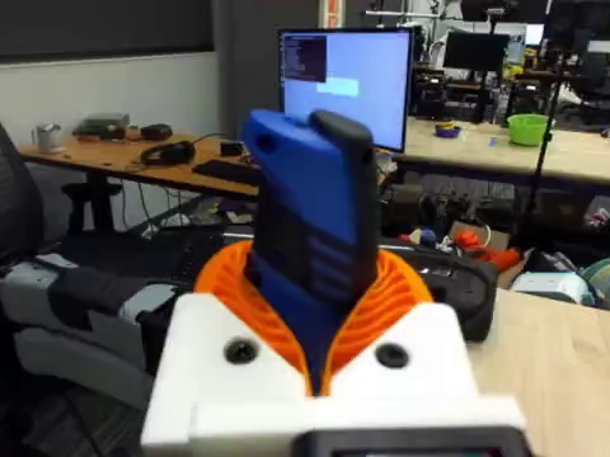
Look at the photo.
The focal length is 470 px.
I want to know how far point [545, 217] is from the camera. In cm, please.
222.0
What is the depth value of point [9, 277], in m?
0.439
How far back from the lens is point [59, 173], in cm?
208.4
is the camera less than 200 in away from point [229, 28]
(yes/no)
yes
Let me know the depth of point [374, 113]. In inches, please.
56.3
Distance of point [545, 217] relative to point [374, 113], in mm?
1258
